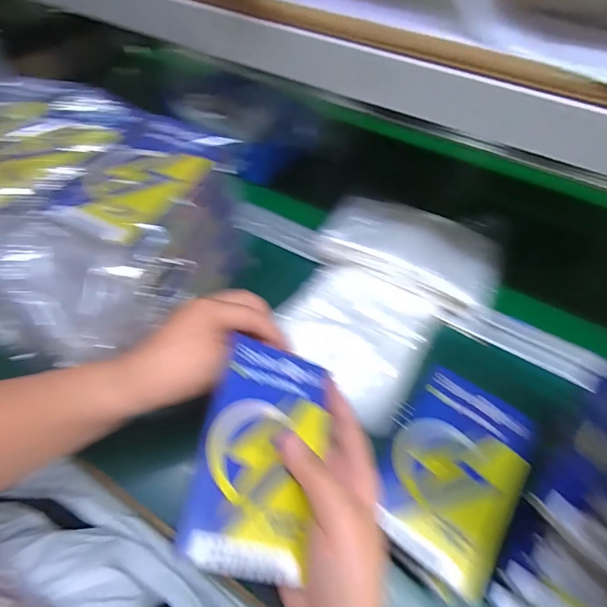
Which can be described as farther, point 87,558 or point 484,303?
point 484,303

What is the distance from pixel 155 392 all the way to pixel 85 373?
0.05 metres

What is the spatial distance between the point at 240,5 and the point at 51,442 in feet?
1.23

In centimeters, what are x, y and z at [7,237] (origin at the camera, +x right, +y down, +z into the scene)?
(-21.1, -4.7, 26.6)

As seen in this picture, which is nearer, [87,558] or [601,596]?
[601,596]

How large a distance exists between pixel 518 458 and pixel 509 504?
0.03 meters

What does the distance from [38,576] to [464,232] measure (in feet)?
1.67

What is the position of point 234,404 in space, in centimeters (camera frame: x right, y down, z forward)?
(-4.4, 6.5, 24.0)

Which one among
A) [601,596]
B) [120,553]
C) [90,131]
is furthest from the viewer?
[120,553]

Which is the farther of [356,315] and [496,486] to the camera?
[356,315]

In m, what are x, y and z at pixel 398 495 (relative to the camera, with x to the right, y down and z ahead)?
(0.066, 0.132, 0.258)

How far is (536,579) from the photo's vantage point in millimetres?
241

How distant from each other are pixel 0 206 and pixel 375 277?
1.057 feet

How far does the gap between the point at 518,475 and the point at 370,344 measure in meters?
0.15

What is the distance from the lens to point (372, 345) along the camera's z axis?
358mm

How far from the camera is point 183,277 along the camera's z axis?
12.27 inches

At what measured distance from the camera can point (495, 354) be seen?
0.38m

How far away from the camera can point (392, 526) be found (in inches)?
9.64

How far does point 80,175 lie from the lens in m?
0.28

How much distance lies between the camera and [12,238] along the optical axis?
10.52 inches

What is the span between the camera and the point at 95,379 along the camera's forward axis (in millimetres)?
257

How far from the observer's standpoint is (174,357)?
0.26 meters

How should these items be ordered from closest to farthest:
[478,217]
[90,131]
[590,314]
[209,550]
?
[209,550] → [90,131] → [590,314] → [478,217]
